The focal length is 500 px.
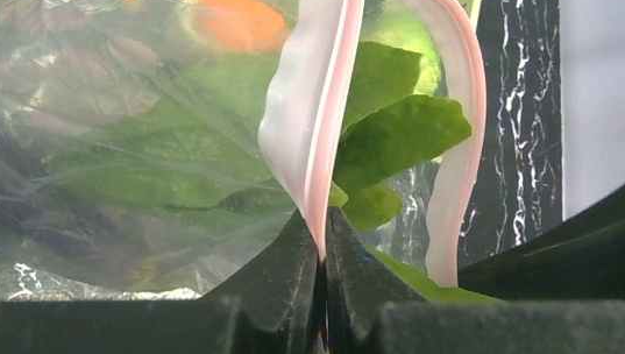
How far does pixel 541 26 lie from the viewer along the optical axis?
75.7 cm

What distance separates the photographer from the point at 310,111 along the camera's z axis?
0.112m

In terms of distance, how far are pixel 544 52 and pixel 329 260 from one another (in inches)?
30.43

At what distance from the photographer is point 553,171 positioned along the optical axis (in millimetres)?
765

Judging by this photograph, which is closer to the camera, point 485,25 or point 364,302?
point 364,302

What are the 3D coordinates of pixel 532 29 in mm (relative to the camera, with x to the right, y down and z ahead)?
(333, -223, 740)

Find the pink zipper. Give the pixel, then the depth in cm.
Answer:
(315, 82), 11.2 cm

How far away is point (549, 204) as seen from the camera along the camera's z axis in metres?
0.757

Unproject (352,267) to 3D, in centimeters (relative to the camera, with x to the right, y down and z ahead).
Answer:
(0.8, 1.7, 9.6)

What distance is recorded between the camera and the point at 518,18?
721mm

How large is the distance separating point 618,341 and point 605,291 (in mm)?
150

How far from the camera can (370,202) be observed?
0.159 meters

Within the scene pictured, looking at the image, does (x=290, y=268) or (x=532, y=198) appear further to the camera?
(x=532, y=198)

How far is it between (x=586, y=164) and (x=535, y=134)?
139mm

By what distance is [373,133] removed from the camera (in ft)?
0.479

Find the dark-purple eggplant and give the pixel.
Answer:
(18,209)

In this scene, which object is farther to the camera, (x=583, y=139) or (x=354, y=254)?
(x=583, y=139)

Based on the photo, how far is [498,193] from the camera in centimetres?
68.2
